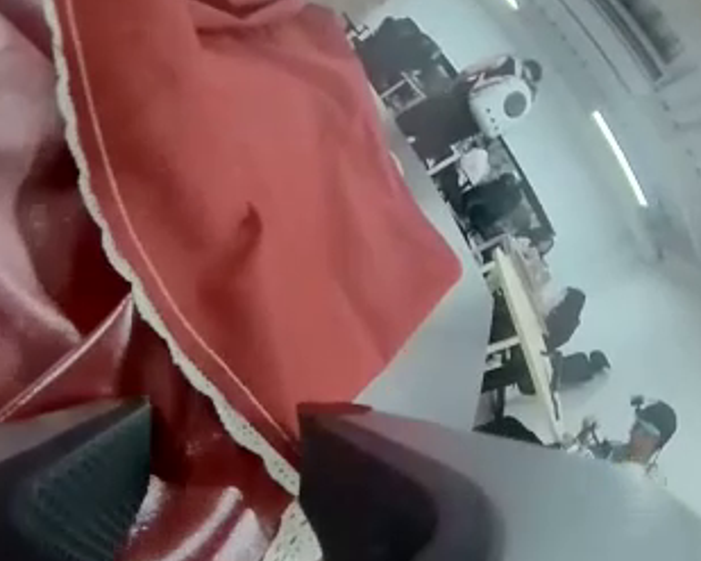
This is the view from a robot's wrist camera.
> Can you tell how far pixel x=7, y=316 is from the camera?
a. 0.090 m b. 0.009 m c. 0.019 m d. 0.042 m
a.
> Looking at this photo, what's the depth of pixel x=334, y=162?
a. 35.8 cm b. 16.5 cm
a.
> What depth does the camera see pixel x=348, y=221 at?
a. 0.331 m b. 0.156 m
a.
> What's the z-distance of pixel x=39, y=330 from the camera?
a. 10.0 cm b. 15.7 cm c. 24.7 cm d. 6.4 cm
a.
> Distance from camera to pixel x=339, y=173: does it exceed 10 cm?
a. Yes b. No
a.
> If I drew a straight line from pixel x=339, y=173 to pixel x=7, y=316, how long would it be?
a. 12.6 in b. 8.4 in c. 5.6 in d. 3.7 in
a.
